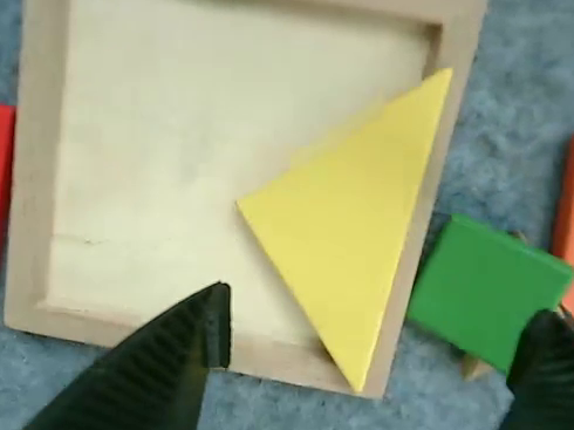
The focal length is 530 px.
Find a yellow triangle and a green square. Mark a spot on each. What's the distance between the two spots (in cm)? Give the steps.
Yellow triangle: pixel (347, 234), depth ~ 15.3 cm
Green square: pixel (480, 287), depth ~ 15.1 cm
Offset in the image plane ~ 4.0 cm
Depth offset = 15.3 - 15.1 = 0.2 cm
Straight-line distance = sqrt(offset in the image plane**2 + depth offset**2) = sqrt(4.0**2 + 0.2**2) = 4.0 cm
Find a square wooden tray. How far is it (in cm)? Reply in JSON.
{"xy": [41, 151], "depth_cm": 15.6}
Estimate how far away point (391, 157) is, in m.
0.147
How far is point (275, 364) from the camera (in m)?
0.167
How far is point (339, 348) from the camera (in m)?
0.160
